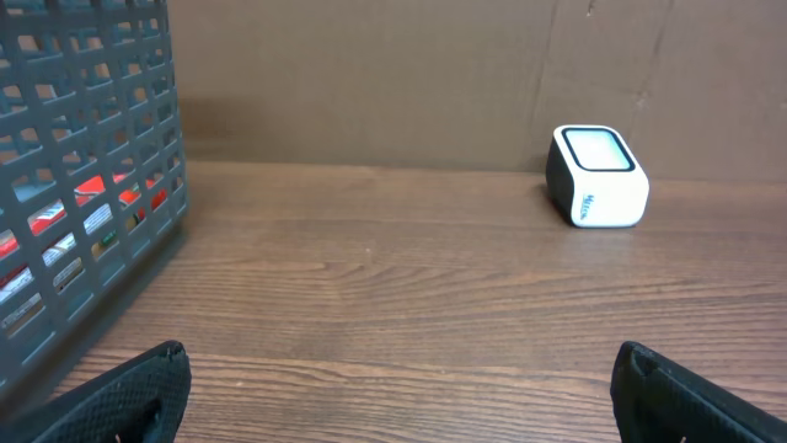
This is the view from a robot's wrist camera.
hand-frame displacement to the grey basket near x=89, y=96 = Left: 19.9 centimetres; up: 3.3 centimetres; forward: 19.6 centimetres
